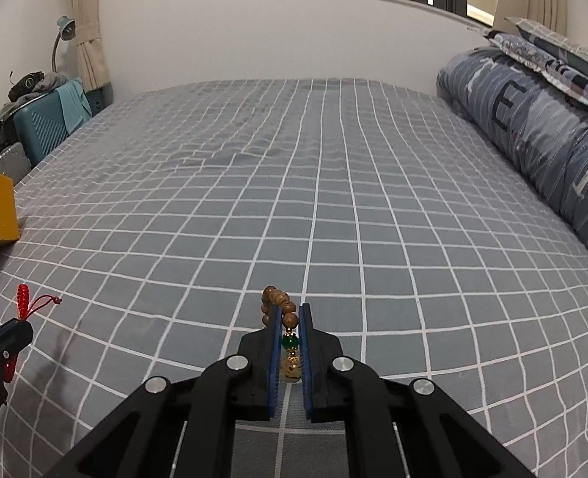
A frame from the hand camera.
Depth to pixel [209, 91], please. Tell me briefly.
Around 0.779 m.
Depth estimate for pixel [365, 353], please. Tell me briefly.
0.166 m or so.
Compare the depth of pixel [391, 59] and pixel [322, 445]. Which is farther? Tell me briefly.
The farther one is pixel [391, 59].
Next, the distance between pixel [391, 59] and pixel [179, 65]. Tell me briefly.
That's roughly 0.817 m.
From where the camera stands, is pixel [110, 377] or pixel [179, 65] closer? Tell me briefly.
It looks like pixel [110, 377] is nearer.
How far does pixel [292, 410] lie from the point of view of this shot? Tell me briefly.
0.136 m, roughly.
